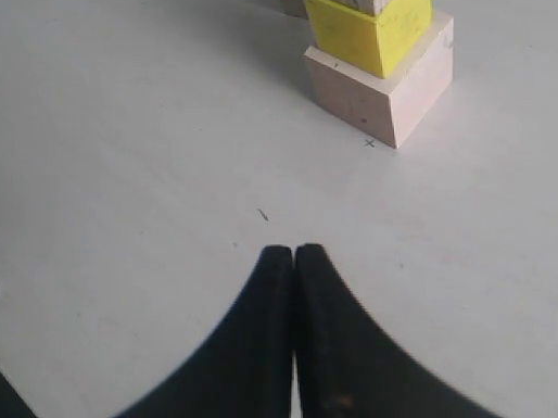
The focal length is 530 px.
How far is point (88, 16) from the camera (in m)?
0.622
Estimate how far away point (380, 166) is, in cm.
43.6
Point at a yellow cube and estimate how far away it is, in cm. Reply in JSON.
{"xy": [369, 42], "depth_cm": 35.5}
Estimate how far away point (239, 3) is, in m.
0.571
